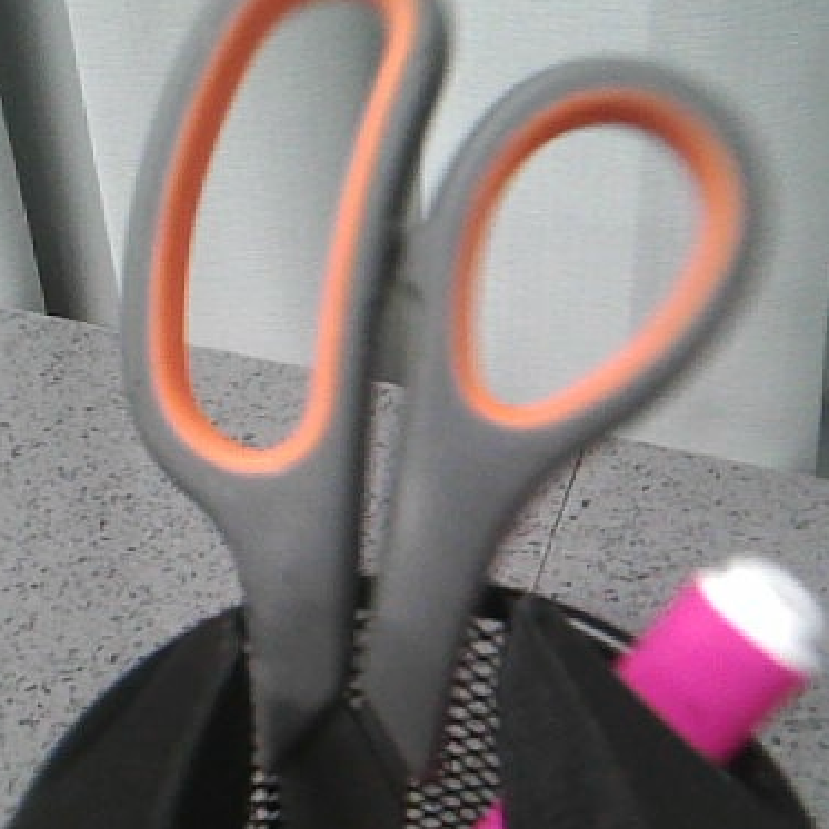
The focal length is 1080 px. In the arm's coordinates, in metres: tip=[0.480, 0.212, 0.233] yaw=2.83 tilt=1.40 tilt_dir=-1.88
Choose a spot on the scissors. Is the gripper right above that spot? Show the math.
Scissors: pixel (338, 754)
Going straight down, the gripper lands at: (385, 694)
Gap right in the image ~ -0.005 m
Gap up in the image ~ -0.008 m
Image right, in the arm's axes = (cos(yaw), sin(yaw)) = (cos(2.83), sin(2.83)) = (-0.952, 0.307)
Image up, in the arm's axes = (-sin(yaw), cos(yaw)) = (-0.307, -0.952)
Move = gap right * image right + gap up * image up = -0.005 * (-0.952, 0.307) + (-0.008) * (-0.307, -0.952) = (0.007, 0.006) m
New position = tip + move = (0.480, 0.212) + (0.007, 0.006) = (0.487, 0.218) m
Distance to move = sqrt(0.007**2 + 0.006**2) = 0.009 m
Lined up (within 0.02 m)? 0.009 < 0.02, so yes
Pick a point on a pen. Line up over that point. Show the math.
Pen: pixel (730, 654)
Going straight down, the gripper lands at: (385, 694)
Gap right in the image ~ 0.036 m
Gap up in the image ~ 0.001 m
Image right, in the arm's axes = (cos(yaw), sin(yaw)) = (cos(2.83), sin(2.83)) = (-0.952, 0.307)
Image up, in the arm's axes = (-sin(yaw), cos(yaw)) = (-0.307, -0.952)
Move = gap right * image right + gap up * image up = 0.036 * (-0.952, 0.307) + 0.001 * (-0.307, -0.952) = (-0.035, 0.010) m
New position = tip + move = (0.480, 0.212) + (-0.035, 0.010) = (0.445, 0.222) m
Distance to move = sqrt((-0.035)**2 + 0.010**2) = 0.036 m
Already lined up (within 0.02 m)? 0.036 >= 0.02, so no
